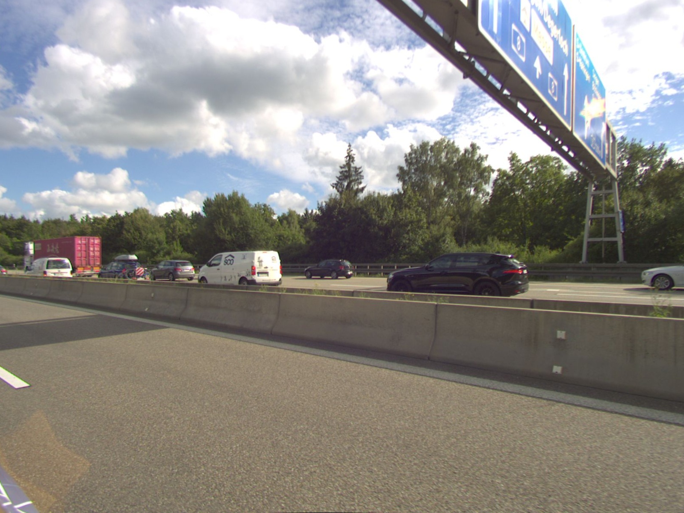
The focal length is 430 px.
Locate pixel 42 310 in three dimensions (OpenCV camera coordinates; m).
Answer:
(-9.68, 1.70, 13.43)

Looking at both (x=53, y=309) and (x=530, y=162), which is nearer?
(x=53, y=309)

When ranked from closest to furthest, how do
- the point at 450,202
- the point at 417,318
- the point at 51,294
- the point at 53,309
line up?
the point at 417,318
the point at 53,309
the point at 51,294
the point at 450,202

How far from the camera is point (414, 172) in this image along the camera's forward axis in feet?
181

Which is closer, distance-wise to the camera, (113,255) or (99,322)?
(99,322)

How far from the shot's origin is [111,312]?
12863 millimetres

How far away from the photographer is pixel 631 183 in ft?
135

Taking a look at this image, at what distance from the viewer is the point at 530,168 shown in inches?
1939

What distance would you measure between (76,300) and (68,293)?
117 cm

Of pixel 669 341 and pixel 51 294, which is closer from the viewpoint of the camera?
pixel 669 341

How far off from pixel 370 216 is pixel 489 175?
58.5 feet

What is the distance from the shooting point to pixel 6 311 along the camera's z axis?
1362 cm

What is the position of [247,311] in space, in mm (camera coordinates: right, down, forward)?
(-2069, 1177, 9245)

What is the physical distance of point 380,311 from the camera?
7.05 metres

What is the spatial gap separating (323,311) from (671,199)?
109 ft

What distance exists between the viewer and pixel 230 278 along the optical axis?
19.8 metres

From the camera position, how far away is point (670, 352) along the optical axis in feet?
15.3

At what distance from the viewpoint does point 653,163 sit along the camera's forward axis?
42.3 meters

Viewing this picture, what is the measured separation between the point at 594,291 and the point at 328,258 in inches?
1232

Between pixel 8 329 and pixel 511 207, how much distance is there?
4900 centimetres

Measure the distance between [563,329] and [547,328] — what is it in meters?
0.17

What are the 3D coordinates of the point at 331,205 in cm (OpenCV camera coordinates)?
(-110, -496, 4302)

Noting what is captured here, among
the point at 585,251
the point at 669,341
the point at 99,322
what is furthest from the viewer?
the point at 585,251
